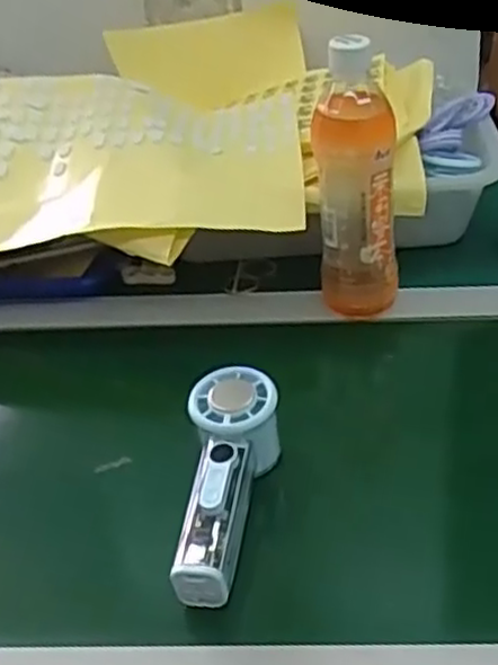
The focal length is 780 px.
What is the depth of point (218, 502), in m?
0.472
